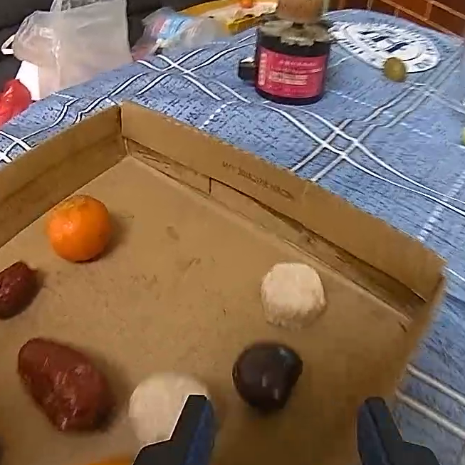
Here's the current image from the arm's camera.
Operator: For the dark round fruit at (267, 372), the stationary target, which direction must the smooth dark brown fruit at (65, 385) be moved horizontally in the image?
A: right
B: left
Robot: A: right
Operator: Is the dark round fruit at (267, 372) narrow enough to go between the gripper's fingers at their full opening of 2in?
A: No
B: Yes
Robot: B: Yes
